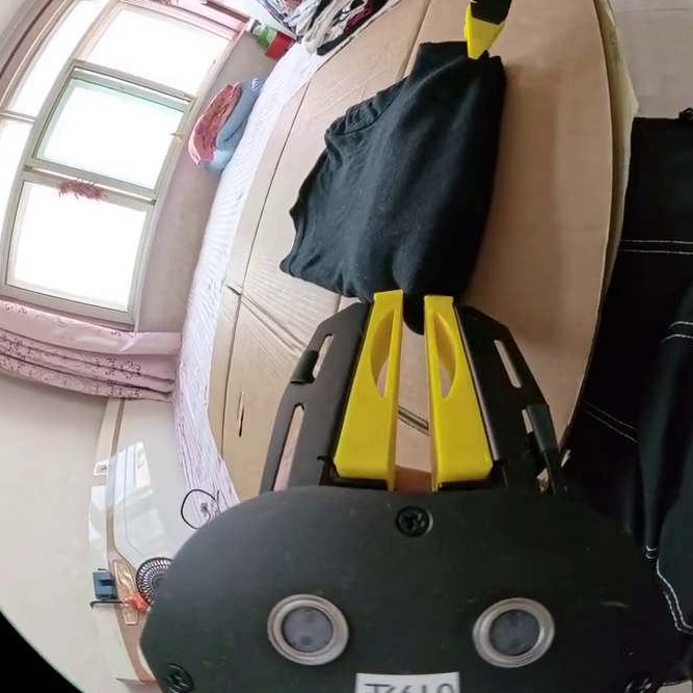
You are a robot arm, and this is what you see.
The spot at pixel (167,182) or the spot at pixel (404,441): which one is nearer the camera? Answer: The spot at pixel (404,441) is closest.
Say which is more distant from the camera: the spot at pixel (353,193) or the spot at pixel (276,56). Answer: The spot at pixel (276,56), it's more distant.
What's the camera's distance to the spot at pixel (415,281), in mm? Answer: It's 225 millimetres away.
Would you say the spot at pixel (501,125) sits under 90 millimetres away from the camera? True or false? Answer: False.
Let me check the distance from the spot at pixel (404,441) to the spot at pixel (165,262). Measure in mm. Answer: 3009 millimetres
